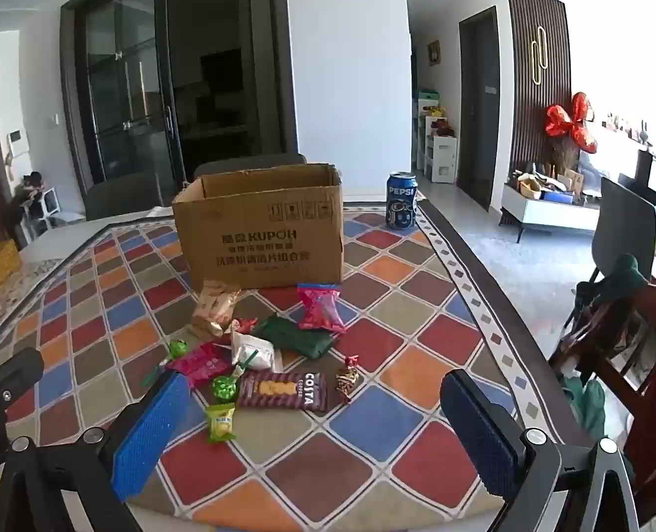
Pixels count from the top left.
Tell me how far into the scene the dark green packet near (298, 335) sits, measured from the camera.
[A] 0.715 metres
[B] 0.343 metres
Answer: [B]
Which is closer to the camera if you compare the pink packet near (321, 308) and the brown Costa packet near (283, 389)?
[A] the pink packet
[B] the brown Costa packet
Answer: [B]
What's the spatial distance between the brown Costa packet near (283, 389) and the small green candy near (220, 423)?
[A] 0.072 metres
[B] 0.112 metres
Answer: [A]
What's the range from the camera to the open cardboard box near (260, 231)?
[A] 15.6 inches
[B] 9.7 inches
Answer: [A]
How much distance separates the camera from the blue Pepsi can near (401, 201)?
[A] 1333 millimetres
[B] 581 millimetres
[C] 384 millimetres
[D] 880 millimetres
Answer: [B]
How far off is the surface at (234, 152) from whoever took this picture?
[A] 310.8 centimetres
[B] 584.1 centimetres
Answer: [A]
